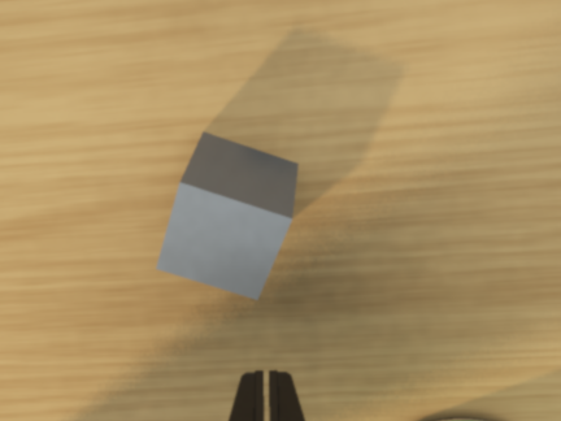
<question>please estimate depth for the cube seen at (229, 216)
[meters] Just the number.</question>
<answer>0.156</answer>
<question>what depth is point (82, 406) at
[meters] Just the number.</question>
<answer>0.262</answer>
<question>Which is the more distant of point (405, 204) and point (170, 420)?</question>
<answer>point (170, 420)</answer>
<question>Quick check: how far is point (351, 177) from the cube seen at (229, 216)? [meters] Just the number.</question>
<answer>0.049</answer>
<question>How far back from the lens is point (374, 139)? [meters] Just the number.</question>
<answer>0.176</answer>
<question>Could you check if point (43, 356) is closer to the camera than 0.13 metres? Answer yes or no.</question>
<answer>no</answer>
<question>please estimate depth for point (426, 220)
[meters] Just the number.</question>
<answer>0.191</answer>
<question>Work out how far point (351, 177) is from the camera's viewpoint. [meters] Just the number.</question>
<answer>0.184</answer>
